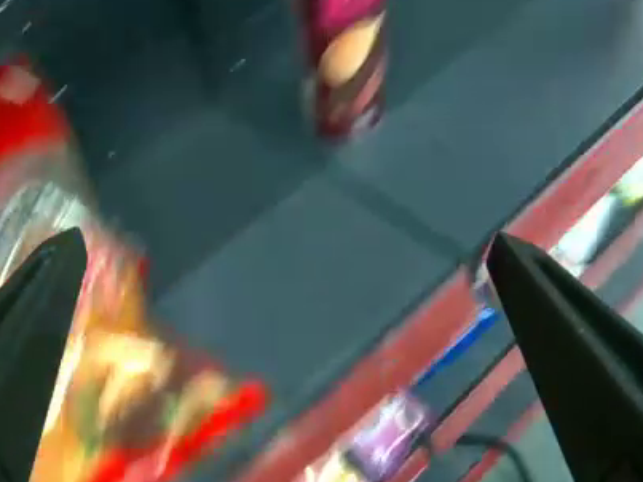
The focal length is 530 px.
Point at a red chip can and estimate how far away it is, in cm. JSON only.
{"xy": [335, 34], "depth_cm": 35.6}
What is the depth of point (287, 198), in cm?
41.6
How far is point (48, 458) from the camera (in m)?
0.274
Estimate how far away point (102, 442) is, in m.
0.279
